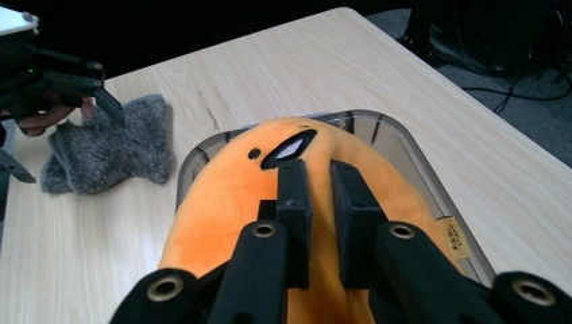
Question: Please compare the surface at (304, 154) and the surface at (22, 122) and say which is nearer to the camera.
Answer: The surface at (304, 154).

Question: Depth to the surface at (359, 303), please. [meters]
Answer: 0.077 m.

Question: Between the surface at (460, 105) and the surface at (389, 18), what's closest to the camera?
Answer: The surface at (460, 105).

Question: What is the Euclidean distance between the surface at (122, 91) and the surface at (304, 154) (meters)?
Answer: 0.458 m.

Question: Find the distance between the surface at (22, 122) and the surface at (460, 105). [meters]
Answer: 0.528 m.

